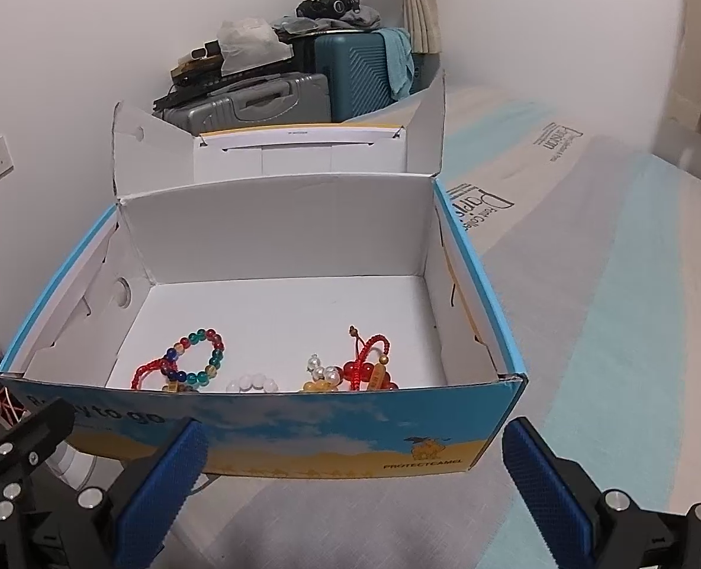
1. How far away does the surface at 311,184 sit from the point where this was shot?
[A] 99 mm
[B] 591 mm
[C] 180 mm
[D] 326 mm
[D] 326 mm
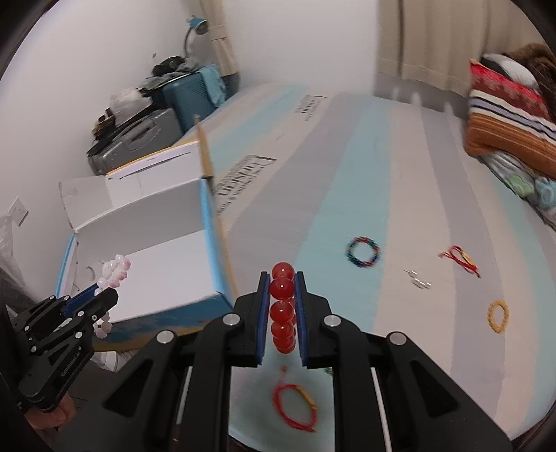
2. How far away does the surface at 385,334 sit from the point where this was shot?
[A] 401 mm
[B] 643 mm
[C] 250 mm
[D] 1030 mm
[C] 250 mm
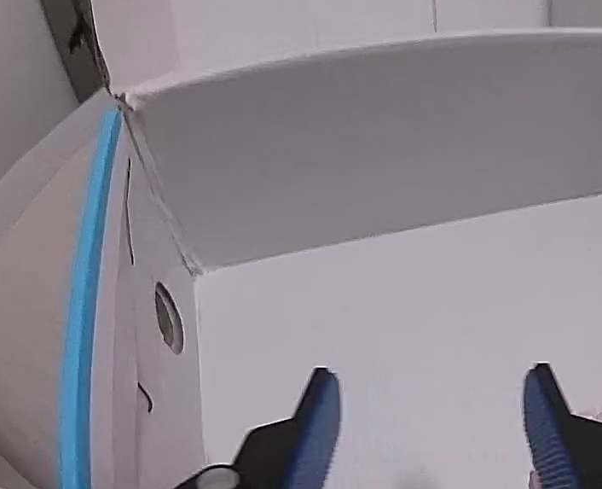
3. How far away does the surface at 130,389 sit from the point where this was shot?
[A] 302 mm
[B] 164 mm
[B] 164 mm
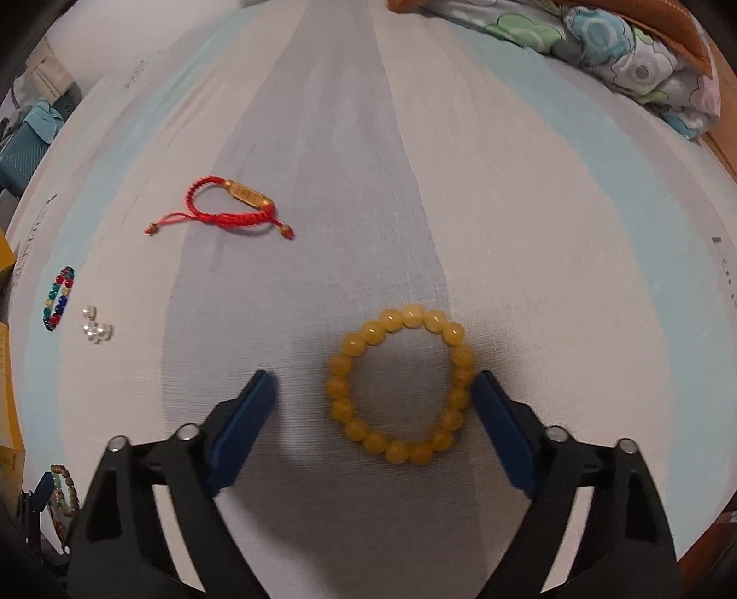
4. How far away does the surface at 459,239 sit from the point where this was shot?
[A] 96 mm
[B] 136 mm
[B] 136 mm
